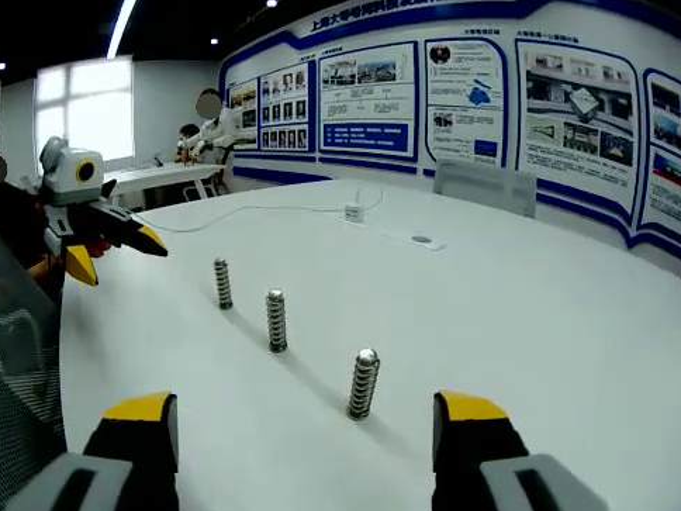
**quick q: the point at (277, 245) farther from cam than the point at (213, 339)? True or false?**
true

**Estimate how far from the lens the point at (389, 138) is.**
Somewhere near 2.421m.

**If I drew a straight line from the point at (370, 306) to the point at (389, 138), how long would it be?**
Roughly 2.377m.

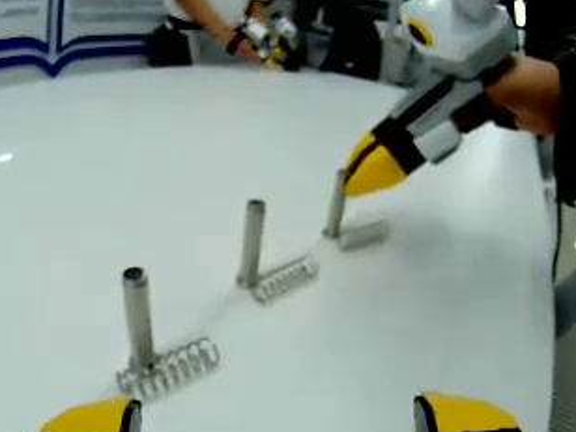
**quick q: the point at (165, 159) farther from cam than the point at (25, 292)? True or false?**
true

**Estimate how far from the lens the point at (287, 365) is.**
Somewhere near 0.199m.

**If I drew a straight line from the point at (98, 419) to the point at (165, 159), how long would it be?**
Roughly 0.390m.

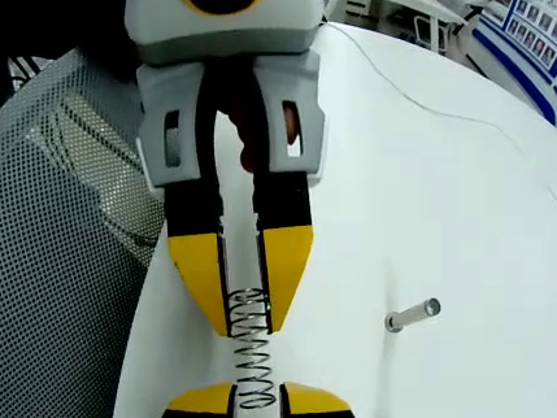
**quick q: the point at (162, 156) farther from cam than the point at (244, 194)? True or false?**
false

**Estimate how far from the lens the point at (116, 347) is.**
Somewhere near 0.197m.

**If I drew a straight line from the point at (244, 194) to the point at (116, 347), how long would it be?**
Roughly 0.188m.

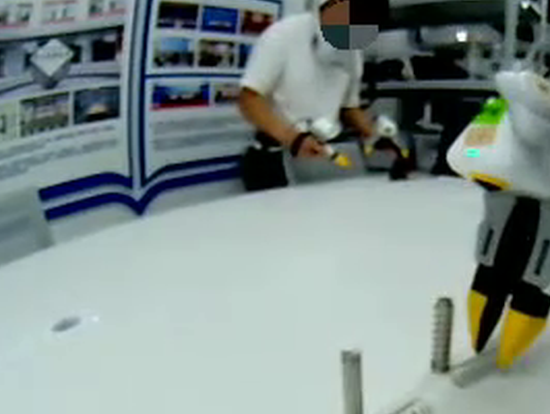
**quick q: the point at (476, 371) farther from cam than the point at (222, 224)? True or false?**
false

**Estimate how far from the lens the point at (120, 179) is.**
Somewhere near 2.225m.

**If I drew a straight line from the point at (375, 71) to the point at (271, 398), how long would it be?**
Roughly 2.409m.

